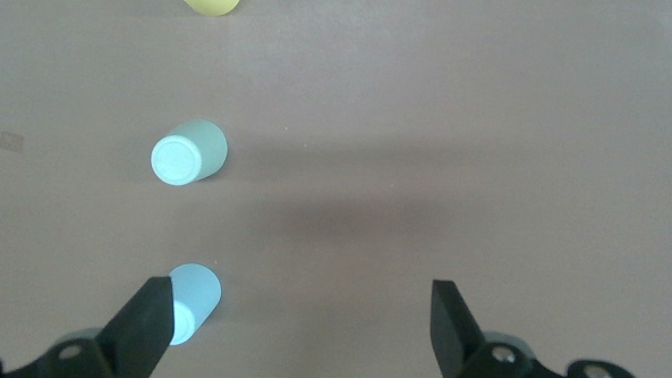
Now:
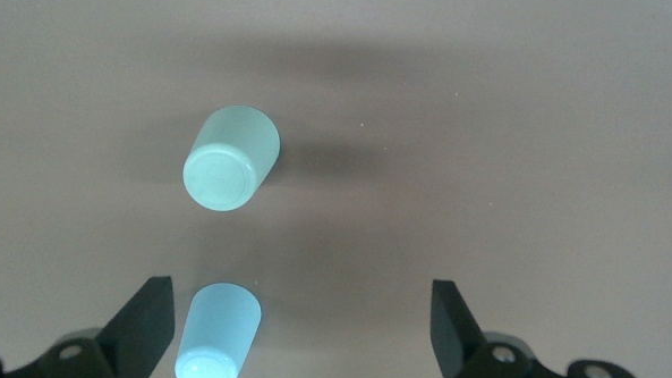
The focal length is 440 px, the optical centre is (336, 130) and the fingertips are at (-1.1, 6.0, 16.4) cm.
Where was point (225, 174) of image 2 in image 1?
[180, 157]
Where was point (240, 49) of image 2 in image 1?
[196, 78]
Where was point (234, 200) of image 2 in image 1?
[186, 176]
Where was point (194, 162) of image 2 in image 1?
[158, 149]
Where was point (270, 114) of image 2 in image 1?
[219, 124]
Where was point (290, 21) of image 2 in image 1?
[229, 57]
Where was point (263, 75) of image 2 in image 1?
[213, 96]
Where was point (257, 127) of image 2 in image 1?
[207, 131]
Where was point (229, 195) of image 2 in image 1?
[183, 173]
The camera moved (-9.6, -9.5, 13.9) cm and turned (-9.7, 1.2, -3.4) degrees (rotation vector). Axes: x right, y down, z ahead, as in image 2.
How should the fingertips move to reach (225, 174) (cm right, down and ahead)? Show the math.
Same point in image 1: (180, 157)
Lens distortion: small
Corrected for the turn = (180, 157) rotated by (9.7, -1.2, 3.4) degrees = (169, 73)
Disparity in y = 73 - 174 = -101 px
Pixels from centre = 73 - 130 = -57 px
Depth = (focal length × move down - pixels from centre × move ahead) / disparity = (440 × (-9.5) - (-57) × 13.9) / (-101) = (-4180 - (-792.3)) / (-101) = -3387.7 / (-101) = 33.5 cm
Right of the camera = (x - centre x) × depth / focal length = (225 - 336) × 33.5 / 440 = -8.5 cm
Down from the camera = (y - centre y) × depth / focal length = (174 - 130) × 33.5 / 440 = 3.4 cm
Offset = (right, down, depth) - fingertips = (-8.5, 3.4, 33.5) - (-1.1, 6.0, 16.4) = (-7.4, -2.6, 17.1) cm
Would the fingertips close on that exact spot? no
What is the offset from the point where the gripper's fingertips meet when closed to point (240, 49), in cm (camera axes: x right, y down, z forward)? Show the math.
Same point in image 1: (196, 78)
Lens distortion: small
Corrected for the turn = (196, 78) rotated by (9.7, -1.2, 3.4) degrees = (186, -9)
Disparity in y = -9 - 49 = -58 px
Pixels from centre = -9 - 130 = -139 px
Depth = (focal length × move down - pixels from centre × move ahead) / disparity = (440 × (-9.5) - (-139) × 13.9) / (-58) = (-4180 - (-1932.1)) / (-58) = -2247.9 / (-58) = 38.8 cm
Right of the camera = (x - centre x) × depth / focal length = (240 - 336) × 38.8 / 440 = -8.5 cm
Down from the camera = (y - centre y) × depth / focal length = (49 - 130) × 38.8 / 440 = -7.1 cm
Offset = (right, down, depth) - fingertips = (-8.5, -7.1, 38.8) - (-1.1, 6.0, 16.4) = (-7.4, -13.1, 22.4) cm
Would the fingertips close on that exact spot? no
